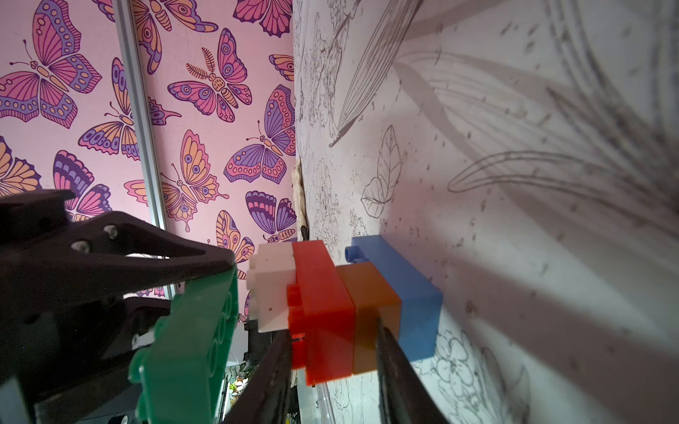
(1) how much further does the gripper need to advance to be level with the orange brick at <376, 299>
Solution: 0.009 metres
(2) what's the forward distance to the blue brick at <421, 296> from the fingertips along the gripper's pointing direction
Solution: 0.011 metres
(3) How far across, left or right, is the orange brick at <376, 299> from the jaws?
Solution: Right: 0.017 metres
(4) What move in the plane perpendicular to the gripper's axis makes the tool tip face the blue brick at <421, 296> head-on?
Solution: Right: 0.035 metres / up: 0.013 metres
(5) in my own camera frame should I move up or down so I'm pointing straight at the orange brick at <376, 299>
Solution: Up
